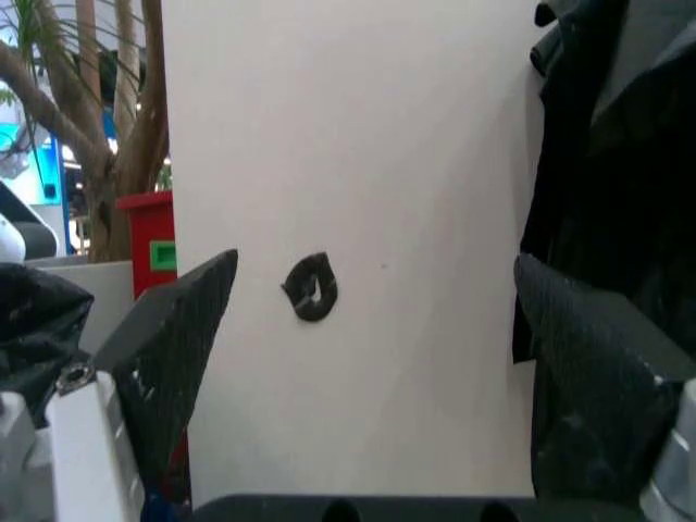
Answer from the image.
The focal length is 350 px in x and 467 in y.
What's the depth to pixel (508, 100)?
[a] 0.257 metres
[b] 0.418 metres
[b]
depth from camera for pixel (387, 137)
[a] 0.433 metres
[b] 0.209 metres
[a]
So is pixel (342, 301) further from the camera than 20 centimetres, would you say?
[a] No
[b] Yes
[b]
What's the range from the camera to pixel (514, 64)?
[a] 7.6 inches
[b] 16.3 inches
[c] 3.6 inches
[b]
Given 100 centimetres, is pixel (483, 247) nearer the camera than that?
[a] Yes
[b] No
[a]
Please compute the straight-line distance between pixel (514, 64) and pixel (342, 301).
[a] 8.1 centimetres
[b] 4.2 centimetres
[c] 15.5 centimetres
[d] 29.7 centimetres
[d]
